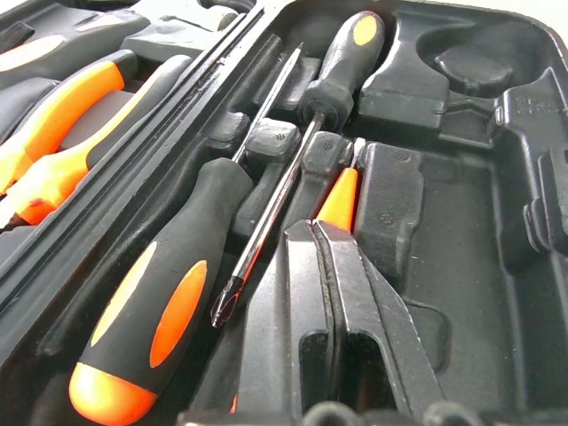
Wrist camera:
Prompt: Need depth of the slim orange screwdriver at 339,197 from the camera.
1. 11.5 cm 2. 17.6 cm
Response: 1

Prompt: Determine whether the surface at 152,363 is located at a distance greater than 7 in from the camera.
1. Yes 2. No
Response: 2

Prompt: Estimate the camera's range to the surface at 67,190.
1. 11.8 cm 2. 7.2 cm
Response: 1

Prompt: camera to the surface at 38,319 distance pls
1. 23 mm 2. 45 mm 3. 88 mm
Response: 3

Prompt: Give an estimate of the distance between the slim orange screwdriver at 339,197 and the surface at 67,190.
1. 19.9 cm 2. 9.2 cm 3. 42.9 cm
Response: 2

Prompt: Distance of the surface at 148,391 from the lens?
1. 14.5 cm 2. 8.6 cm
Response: 2

